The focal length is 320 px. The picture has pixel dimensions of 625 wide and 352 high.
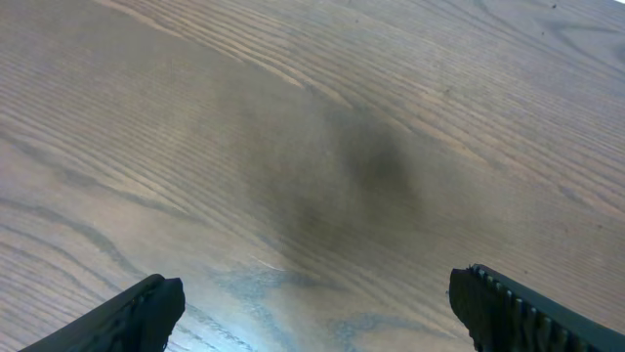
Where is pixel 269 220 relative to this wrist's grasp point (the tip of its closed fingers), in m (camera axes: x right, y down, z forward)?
(-0.043, 0.009, 0.210)

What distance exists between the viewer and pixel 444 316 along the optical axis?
0.934ft

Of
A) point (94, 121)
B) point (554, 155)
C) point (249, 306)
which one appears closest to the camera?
point (249, 306)

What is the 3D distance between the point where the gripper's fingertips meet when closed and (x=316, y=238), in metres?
0.209

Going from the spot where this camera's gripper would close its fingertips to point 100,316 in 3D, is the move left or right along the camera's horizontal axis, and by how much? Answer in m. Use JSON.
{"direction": "left", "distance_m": 0.043}

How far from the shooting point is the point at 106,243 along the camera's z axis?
287mm

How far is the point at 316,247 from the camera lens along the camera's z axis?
29.9 centimetres

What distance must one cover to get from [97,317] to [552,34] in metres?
0.560

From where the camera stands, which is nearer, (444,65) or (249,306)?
(249,306)

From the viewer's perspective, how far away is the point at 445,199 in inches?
12.82

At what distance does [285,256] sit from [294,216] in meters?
0.039

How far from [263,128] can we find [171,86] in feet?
0.381

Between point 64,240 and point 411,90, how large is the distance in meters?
0.387

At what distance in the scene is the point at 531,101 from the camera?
1.249 feet

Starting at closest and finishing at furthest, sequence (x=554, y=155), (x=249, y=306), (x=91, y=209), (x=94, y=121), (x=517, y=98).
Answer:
(x=249, y=306) < (x=91, y=209) < (x=94, y=121) < (x=554, y=155) < (x=517, y=98)

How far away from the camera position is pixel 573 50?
417 millimetres

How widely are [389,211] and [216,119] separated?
0.205m

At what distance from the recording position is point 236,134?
336 mm

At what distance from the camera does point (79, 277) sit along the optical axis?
0.275 m

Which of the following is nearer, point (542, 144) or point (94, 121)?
point (94, 121)

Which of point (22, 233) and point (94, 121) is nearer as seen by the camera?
point (22, 233)

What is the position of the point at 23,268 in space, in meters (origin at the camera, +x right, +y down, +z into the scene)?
(-0.255, 0.081, 0.275)

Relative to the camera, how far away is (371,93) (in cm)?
36.8

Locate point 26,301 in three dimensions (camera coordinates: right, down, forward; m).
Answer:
(-0.244, 0.106, 0.266)

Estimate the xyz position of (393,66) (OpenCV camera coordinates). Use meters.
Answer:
(0.095, -0.134, 0.385)

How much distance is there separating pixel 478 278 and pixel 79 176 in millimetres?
355

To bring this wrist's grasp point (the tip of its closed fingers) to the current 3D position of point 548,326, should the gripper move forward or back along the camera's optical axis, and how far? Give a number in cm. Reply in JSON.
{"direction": "back", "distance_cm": 3.2}
